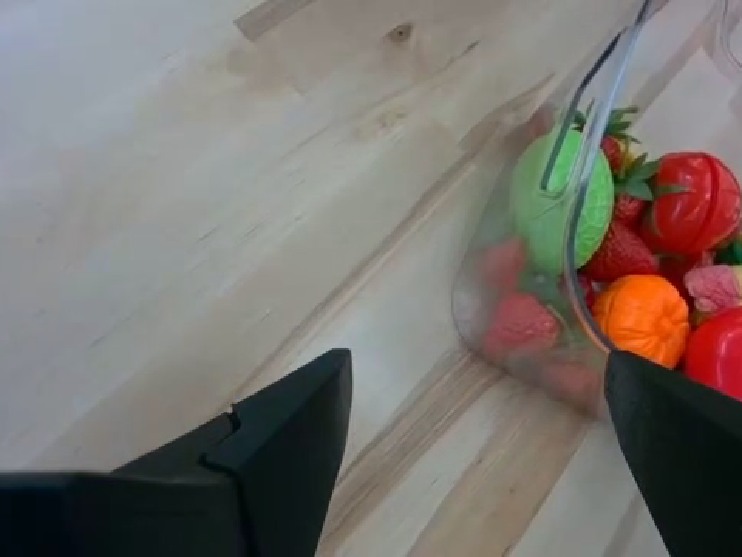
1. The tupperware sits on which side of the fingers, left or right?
Right.
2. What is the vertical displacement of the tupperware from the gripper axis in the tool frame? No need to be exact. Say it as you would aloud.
Up by eight centimetres.
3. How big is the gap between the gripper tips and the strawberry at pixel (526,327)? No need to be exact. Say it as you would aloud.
Twelve centimetres.
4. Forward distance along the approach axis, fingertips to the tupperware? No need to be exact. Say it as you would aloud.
Twenty-eight centimetres.
